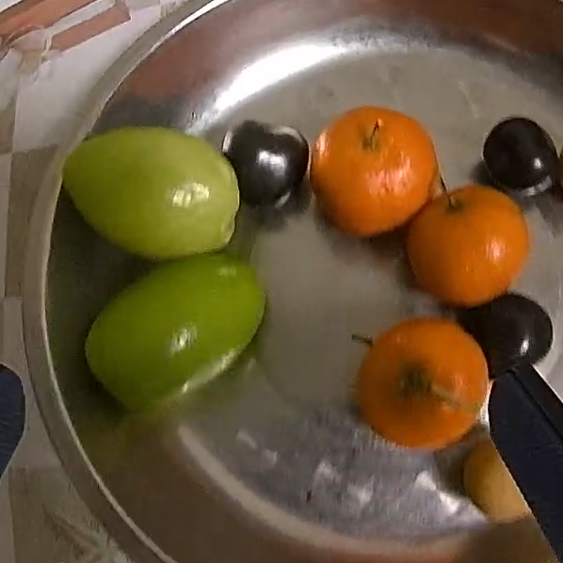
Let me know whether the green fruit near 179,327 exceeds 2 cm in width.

yes

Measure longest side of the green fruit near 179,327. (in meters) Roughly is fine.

around 0.05 m

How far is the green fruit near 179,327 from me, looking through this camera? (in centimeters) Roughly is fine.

around 15 cm

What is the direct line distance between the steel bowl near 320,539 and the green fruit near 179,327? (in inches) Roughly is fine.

around 3 in

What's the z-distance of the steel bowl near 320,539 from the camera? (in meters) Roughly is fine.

around 0.15 m

